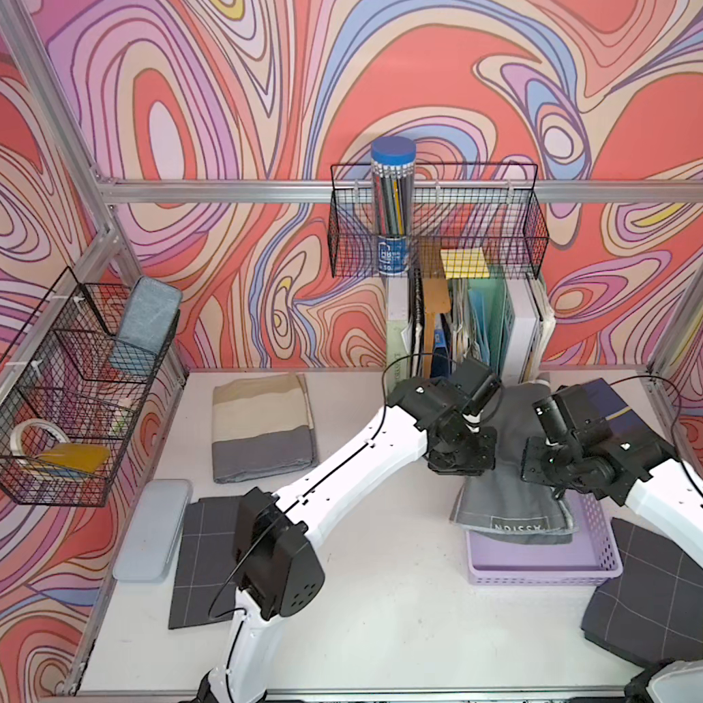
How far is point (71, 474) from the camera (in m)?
0.65
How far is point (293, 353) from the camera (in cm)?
123.4
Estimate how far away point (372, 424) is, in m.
0.57
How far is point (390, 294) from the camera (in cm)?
96.6
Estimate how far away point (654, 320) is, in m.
1.17
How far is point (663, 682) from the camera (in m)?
0.63
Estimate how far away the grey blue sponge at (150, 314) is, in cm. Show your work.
Edge pixels: (139, 347), (161, 281)
Physical size ≈ 11.5 cm
Apparent size = √((161 - 139)² + (347 - 281)²) = 70 px
Focal length ≈ 500 px
Depth = focal length × physical size / apparent size = 500 × 11.5 / 70 = 82.1 cm
